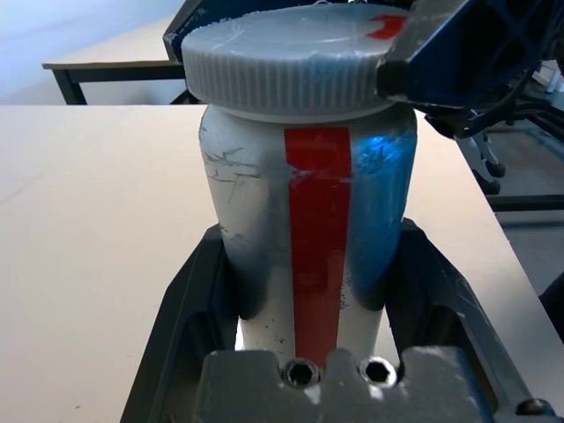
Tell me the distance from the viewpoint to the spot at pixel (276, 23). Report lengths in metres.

0.08

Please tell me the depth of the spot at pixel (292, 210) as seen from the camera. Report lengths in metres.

0.07

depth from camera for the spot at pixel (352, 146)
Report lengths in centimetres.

7

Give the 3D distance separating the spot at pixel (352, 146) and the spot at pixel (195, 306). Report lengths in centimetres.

5

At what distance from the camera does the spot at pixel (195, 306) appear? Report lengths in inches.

3

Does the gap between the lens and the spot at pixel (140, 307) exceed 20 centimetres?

yes

